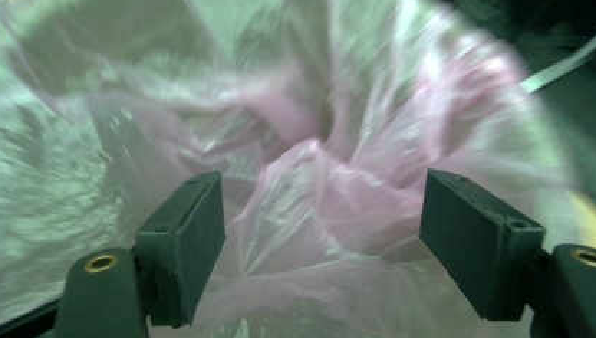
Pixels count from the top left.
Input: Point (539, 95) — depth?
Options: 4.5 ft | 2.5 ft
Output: 4.5 ft
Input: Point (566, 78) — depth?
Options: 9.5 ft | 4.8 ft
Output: 4.8 ft
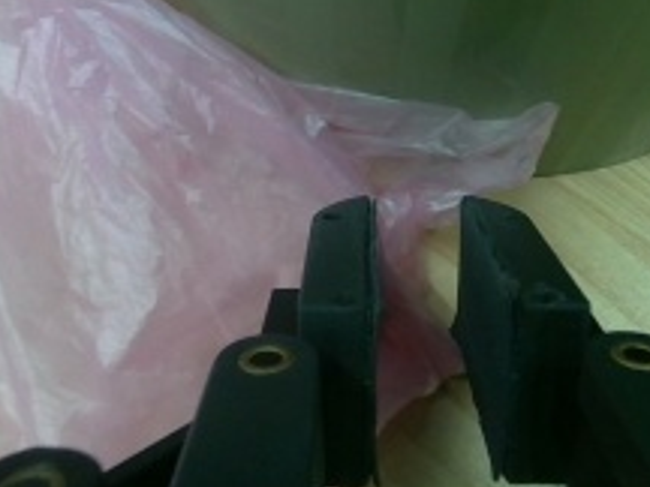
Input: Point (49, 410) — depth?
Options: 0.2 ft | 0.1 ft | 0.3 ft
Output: 0.3 ft
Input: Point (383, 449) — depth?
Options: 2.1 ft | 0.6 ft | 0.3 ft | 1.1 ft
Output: 0.3 ft
